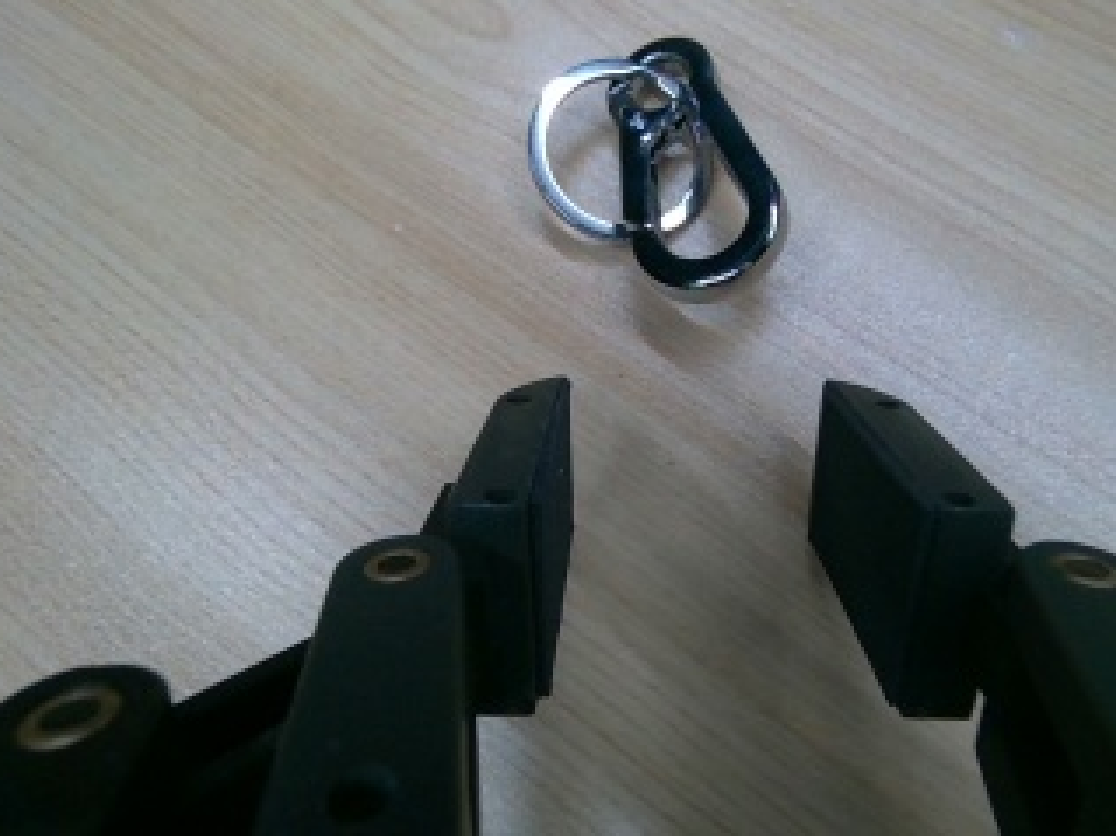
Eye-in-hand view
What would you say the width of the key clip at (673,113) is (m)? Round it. Close to 0.03 meters.
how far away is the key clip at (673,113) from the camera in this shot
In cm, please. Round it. Roughly 12 centimeters.
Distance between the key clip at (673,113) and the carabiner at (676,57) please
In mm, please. Best guess: 10 millimeters.
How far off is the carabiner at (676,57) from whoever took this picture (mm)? Roughly 121 millimeters.
